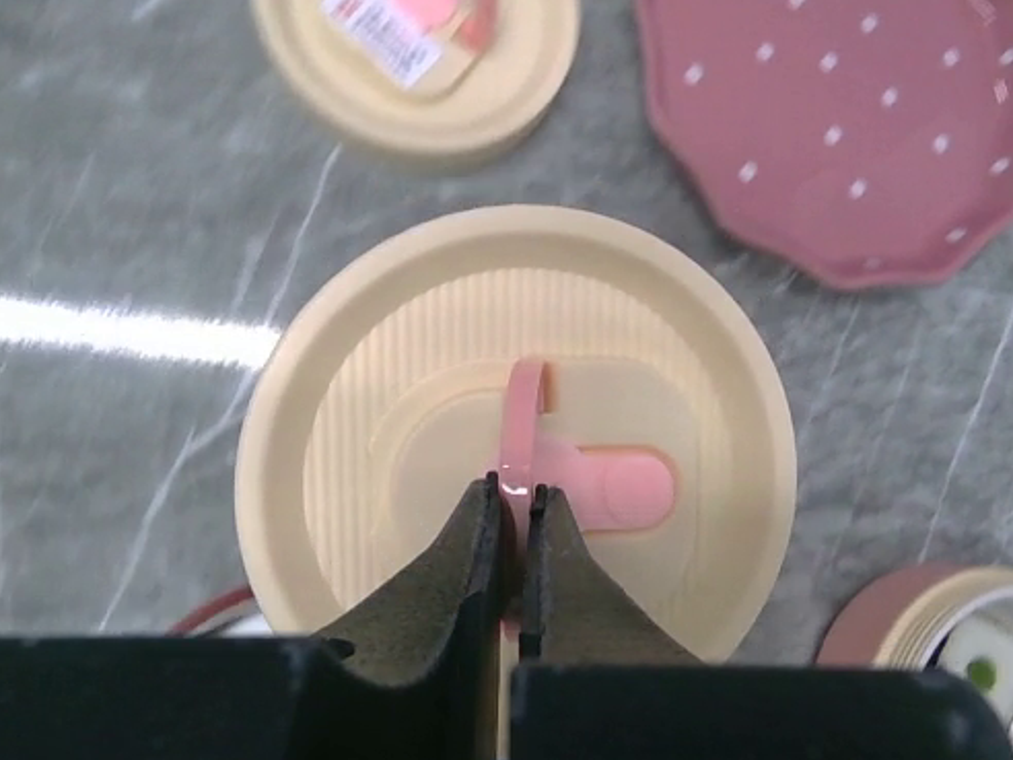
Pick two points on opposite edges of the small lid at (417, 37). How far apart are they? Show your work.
True size ~ 11.0 cm
Opposite edges: (262, 37), (575, 37)
Size in the image = 575 - 262 = 313 px
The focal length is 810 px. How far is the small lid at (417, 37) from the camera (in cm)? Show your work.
Depth = focal length * true size / size in the image = 810 * 11.0 / 313 = 28.5 cm
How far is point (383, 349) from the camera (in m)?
0.156
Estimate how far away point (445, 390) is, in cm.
16.0
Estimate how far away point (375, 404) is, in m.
0.157
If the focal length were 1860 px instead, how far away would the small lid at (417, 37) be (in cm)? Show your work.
Depth = focal length * true size / size in the image = 1860 * 11.0 / 313 = 65.4 cm
